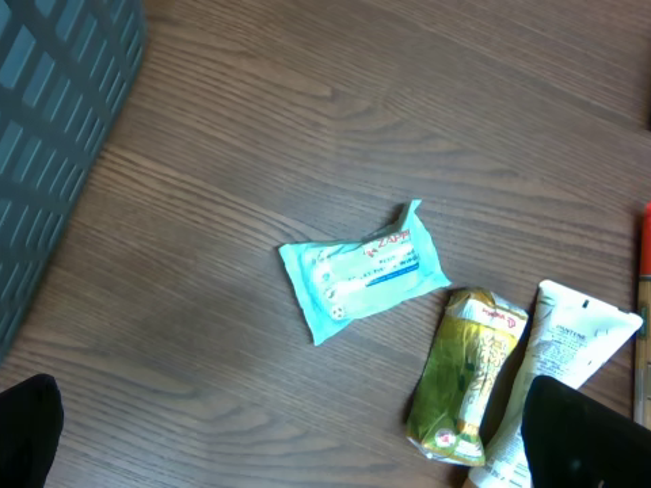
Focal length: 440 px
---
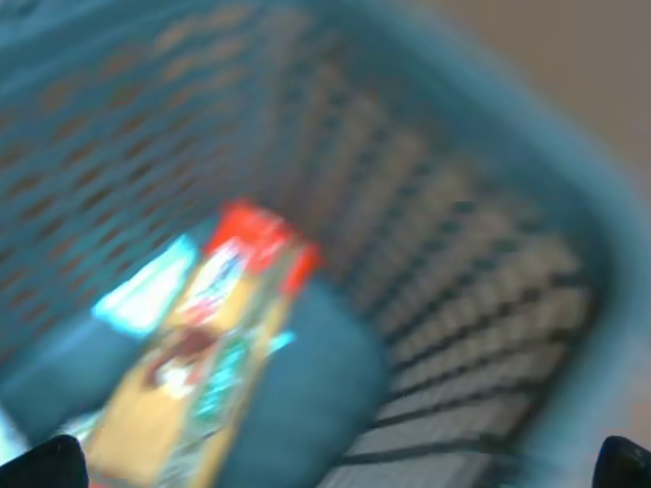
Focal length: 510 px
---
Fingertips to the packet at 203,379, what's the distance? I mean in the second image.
around 308 millimeters
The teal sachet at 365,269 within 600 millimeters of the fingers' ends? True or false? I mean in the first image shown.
true
